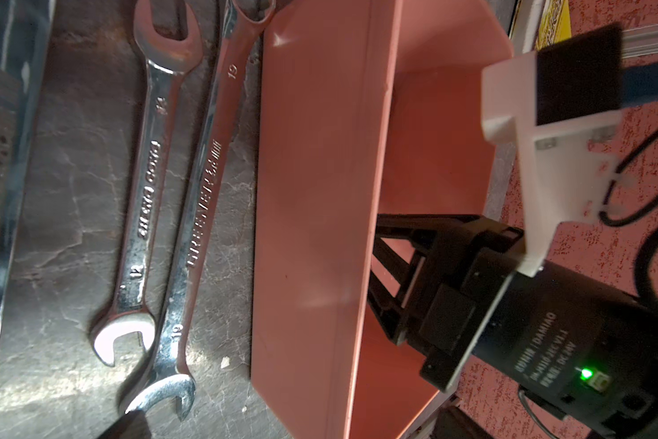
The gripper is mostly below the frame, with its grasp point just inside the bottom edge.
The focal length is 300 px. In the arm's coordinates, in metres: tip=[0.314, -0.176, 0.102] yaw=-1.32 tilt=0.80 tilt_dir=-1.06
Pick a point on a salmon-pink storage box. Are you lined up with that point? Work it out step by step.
Salmon-pink storage box: at (373, 142)
Going straight down, the gripper lands at: (173, 322)
Offset right in the picture ≈ 0.052 m
Offset up in the picture ≈ 0.081 m
Picture right, in the arm's axes = (cos(yaw), sin(yaw)) = (cos(-1.32), sin(-1.32)) = (0.248, -0.969)
Picture up, in the arm's axes = (-sin(yaw), cos(yaw)) = (0.969, 0.248)
Move = offset right × picture right + offset up × picture up = 0.052 × (0.248, -0.969) + 0.081 × (0.969, 0.248) = (0.091, -0.030) m
New position = tip + move = (0.314, -0.176) + (0.091, -0.030) = (0.405, -0.206) m
Distance to move = √(0.091² + (-0.030)²) = 0.096 m
Lined up (within 0.02 m)? 0.096 ≥ 0.02, so no
